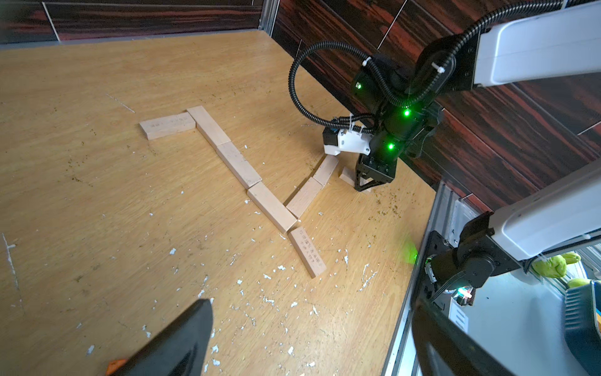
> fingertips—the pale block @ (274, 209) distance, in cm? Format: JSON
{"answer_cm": 25.7}
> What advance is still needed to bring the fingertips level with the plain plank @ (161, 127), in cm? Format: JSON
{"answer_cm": 28.0}
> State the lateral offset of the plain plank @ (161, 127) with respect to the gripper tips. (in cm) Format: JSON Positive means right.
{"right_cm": -23.3}
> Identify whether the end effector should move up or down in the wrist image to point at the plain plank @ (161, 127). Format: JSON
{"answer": "up"}
